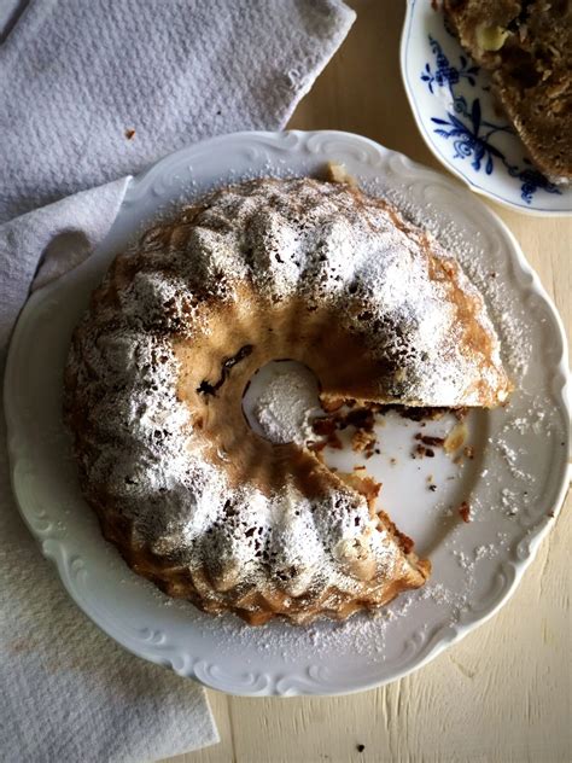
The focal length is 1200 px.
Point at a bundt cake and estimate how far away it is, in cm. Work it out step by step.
Location: (206, 367)
Edge pixels: (174, 595), (359, 190)
Apparent span = sqrt((359 - 174)**2 + (595 - 190)**2) = 445 px
Actual span ~ 23.5 cm
Distance = focal length * actual span / apparent span = 1200 * 23.5 / 445 = 63.4 cm
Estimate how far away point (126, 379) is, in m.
0.620
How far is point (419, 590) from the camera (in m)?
0.685
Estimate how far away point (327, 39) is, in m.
0.689
